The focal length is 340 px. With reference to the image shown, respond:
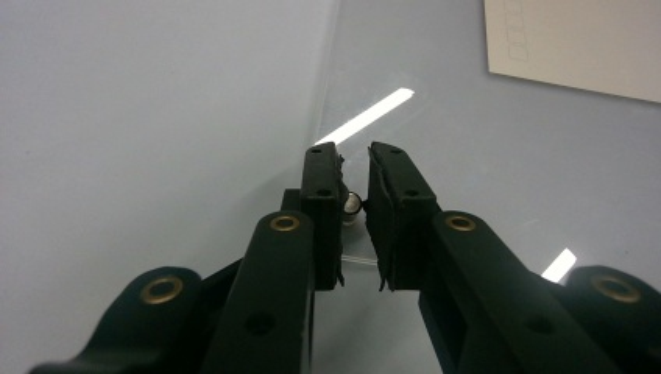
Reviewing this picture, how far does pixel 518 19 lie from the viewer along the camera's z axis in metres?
0.16

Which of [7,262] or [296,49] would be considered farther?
[296,49]

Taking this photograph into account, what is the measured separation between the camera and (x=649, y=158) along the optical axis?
0.443 feet

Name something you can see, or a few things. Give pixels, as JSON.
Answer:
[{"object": "clear sheet", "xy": [452, 155]}]

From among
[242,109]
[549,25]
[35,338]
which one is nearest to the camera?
[35,338]

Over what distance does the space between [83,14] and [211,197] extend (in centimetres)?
10.4

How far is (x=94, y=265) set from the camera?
0.333 ft

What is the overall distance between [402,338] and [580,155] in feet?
0.34

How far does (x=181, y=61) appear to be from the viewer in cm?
13.6

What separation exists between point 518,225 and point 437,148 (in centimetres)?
3.9

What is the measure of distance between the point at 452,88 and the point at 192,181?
4.33 inches

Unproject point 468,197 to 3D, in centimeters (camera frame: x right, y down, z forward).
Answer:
(5.0, 0.4, 12.1)

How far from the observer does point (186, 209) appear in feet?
0.36

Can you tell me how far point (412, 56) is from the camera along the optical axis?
0.15 m

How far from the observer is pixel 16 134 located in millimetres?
116

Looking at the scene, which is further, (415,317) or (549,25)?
(549,25)

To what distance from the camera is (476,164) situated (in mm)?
127

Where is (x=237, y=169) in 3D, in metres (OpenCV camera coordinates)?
(-0.033, -0.006, 0.119)
